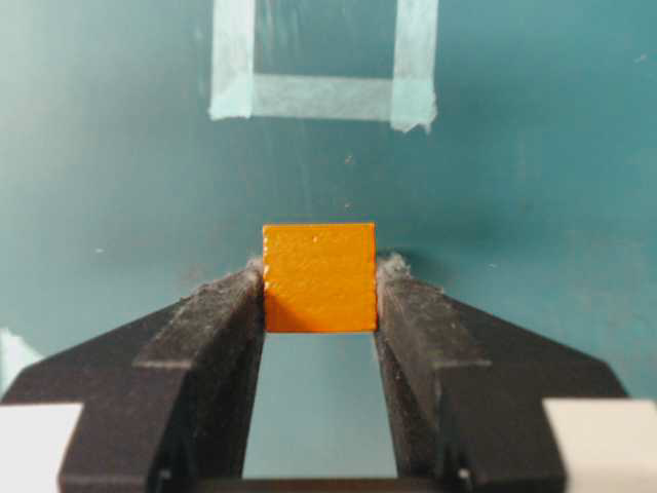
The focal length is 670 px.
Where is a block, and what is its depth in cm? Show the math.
Location: (320, 266)
Edge pixels: (264, 279), (375, 277)
Span in pixels = √((375 - 264)² + (279 - 277)²) = 111 px
True span ≈ 2.5 cm
Depth = focal length · true span / span in pixels = 670 · 2.5 / 111 = 15.1 cm
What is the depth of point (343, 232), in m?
0.15
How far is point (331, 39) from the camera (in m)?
0.19
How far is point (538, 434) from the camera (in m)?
0.08
